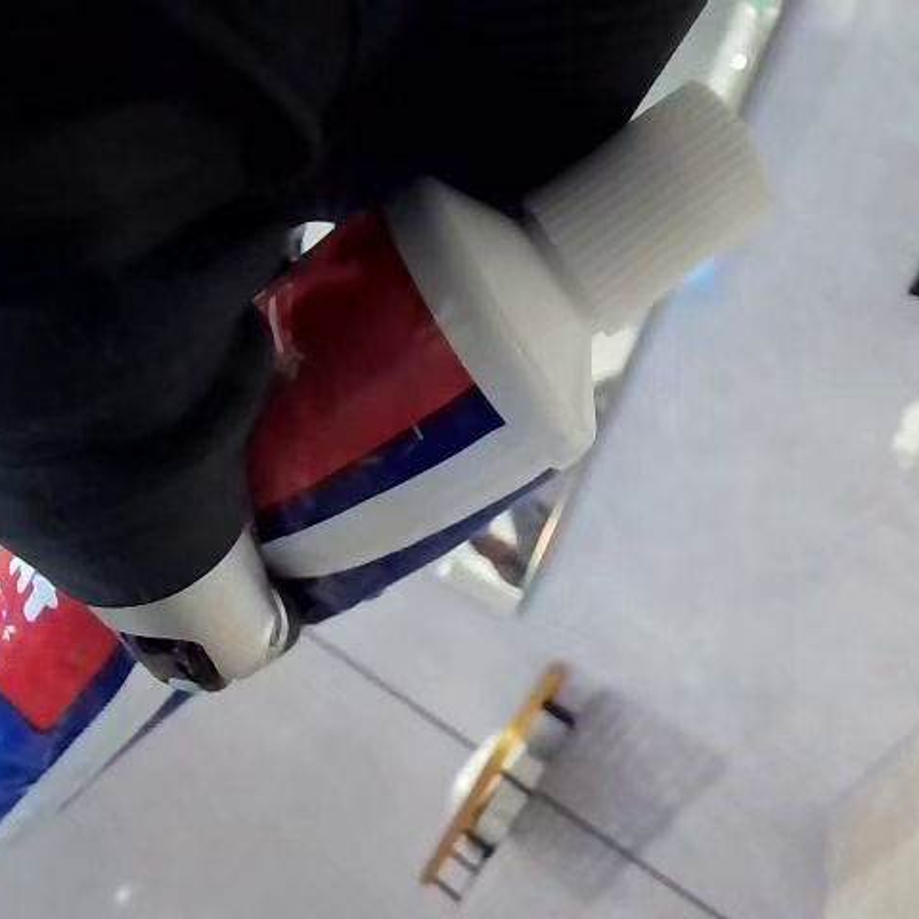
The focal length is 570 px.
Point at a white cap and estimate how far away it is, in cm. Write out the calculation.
Location: (669, 192)
Edges: (607, 144), (697, 265)
Span in the image = √((697 − 607)² + (265 − 144)²) = 151 px
Real span ≈ 1.9 cm
Distance from the camera = focal length × real span / span in the image = 570 × 1.9 / 151 = 7.2 cm
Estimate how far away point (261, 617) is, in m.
0.094
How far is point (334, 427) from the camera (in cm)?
8.3
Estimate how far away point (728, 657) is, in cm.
50.4
